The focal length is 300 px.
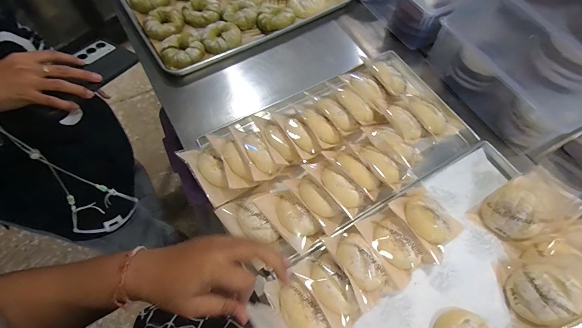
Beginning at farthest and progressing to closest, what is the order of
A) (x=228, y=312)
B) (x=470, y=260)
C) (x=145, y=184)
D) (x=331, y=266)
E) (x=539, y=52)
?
(x=145, y=184), (x=539, y=52), (x=470, y=260), (x=331, y=266), (x=228, y=312)

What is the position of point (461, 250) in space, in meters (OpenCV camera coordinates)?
(0.334, 0.170, 0.595)

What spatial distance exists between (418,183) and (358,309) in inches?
11.19

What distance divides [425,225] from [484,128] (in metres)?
0.388

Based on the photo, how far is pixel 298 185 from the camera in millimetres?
608

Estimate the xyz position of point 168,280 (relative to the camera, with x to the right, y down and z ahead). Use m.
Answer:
(-0.111, 0.106, 0.275)

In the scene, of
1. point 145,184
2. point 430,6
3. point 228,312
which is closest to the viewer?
point 228,312

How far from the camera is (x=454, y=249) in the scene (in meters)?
0.596

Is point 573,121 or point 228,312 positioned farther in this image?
point 573,121

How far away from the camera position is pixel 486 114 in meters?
0.759

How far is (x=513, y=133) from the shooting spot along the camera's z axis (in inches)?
27.86

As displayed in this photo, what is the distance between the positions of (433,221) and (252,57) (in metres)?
0.603

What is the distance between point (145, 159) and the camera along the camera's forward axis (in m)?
1.440

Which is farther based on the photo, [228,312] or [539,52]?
[539,52]

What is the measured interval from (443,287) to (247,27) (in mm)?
797

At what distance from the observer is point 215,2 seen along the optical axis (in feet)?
2.886

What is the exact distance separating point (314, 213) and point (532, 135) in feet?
1.668

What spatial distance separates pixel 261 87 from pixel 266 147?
268mm

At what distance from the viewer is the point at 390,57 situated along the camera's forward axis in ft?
2.676

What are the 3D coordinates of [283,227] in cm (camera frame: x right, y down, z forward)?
(-1.3, 11.7, 55.8)

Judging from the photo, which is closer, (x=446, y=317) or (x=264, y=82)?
(x=446, y=317)

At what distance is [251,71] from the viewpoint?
82.2 centimetres

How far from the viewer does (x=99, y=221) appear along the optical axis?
2.227 ft
